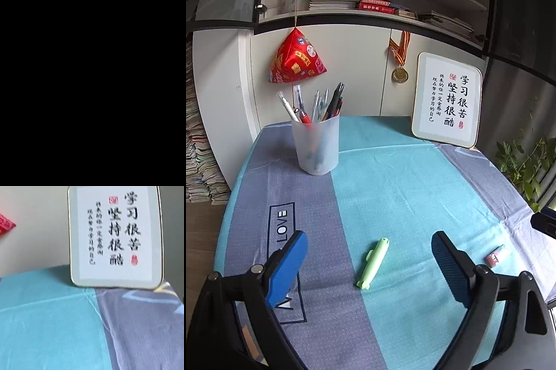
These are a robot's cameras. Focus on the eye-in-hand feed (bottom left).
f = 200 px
Prompt: Which of the point at [139, 289] and the point at [133, 333] is at the front, depth-wise?
[A] the point at [139, 289]
[B] the point at [133, 333]
Response: [B] the point at [133, 333]

Prompt: Which of the point at [90, 358] and the point at [102, 331] is the camera farther from?
[A] the point at [90, 358]
[B] the point at [102, 331]
Response: [B] the point at [102, 331]

Prompt: Identify the one closer to the camera: the point at [15, 236] or the point at [27, 336].
[A] the point at [27, 336]
[B] the point at [15, 236]
Response: [A] the point at [27, 336]

Prompt: Could you estimate how far the point at [108, 321] is from the camera?
[A] 319 mm
[B] 77 mm
[C] 157 mm
Response: [A] 319 mm

Prompt: Not the pixel distance, the real one: how far is the point at [133, 333] from the point at [27, 336]?
[A] 172 mm
[B] 87 mm
[C] 342 mm
[D] 680 mm
Response: [A] 172 mm

